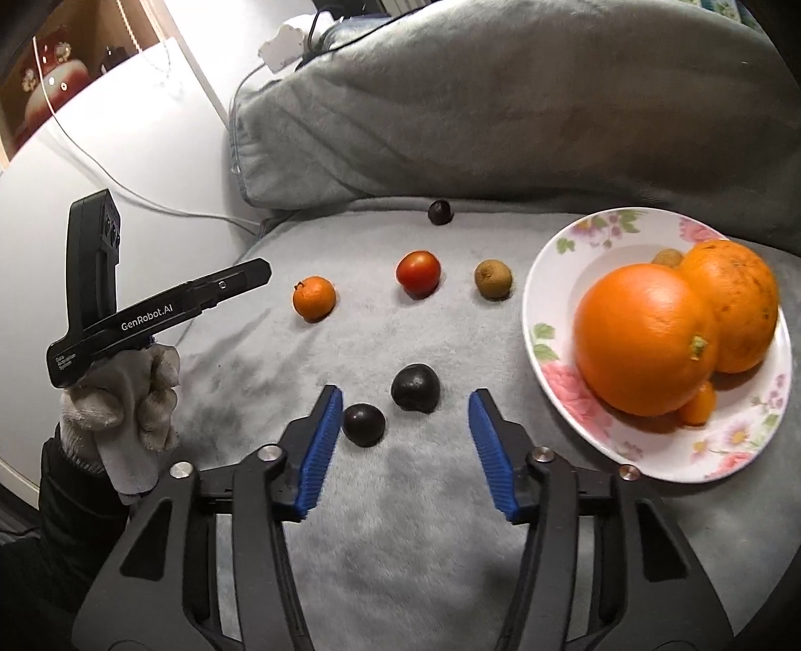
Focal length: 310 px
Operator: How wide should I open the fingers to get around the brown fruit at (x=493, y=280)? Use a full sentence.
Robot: The brown fruit at (x=493, y=280) is approximately 2.6cm in width.
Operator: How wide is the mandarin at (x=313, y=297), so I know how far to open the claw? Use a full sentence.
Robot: Edge to edge, the mandarin at (x=313, y=297) spans 3.8cm.
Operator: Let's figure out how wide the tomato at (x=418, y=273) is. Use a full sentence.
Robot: In reality, the tomato at (x=418, y=273) is 3.3cm wide.
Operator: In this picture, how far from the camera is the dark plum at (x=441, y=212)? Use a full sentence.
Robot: The distance between the lens and the dark plum at (x=441, y=212) is 27.5cm.
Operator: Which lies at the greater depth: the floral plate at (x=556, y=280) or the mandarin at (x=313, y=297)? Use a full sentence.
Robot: Comparing the floral plate at (x=556, y=280) with the mandarin at (x=313, y=297), the object at greater depth is the mandarin.
